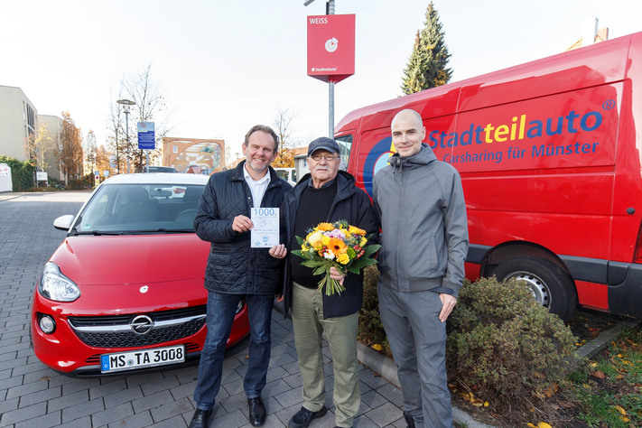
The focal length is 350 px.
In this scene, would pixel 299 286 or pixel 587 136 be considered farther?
pixel 587 136

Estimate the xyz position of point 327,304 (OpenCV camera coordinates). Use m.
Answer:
(0.04, 0.56, 2.15)

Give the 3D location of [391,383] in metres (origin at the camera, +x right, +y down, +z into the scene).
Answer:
(0.58, 1.40, 2.91)

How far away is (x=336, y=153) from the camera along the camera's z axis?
2.22 m

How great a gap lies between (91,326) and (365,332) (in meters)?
2.23

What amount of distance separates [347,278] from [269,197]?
798 mm

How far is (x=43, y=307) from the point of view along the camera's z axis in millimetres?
2604

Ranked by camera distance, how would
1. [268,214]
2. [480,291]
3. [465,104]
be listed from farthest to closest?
[465,104], [480,291], [268,214]

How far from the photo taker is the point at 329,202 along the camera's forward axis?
223cm

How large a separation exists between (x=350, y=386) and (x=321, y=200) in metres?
1.21

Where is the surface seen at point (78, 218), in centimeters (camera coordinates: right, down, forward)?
(-257, 5, 371)

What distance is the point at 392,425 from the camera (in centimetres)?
240

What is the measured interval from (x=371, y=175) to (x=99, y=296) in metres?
4.13

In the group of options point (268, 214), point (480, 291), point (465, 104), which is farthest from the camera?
point (465, 104)

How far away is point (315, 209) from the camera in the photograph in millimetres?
2258

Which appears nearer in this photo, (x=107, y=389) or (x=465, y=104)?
(x=107, y=389)

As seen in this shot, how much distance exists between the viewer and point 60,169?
147ft

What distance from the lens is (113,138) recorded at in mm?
21719

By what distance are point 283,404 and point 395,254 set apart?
1512mm

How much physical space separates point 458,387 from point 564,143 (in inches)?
95.2

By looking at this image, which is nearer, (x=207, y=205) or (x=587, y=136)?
(x=207, y=205)

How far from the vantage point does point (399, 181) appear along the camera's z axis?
6.88ft

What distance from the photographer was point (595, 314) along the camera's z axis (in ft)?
14.0
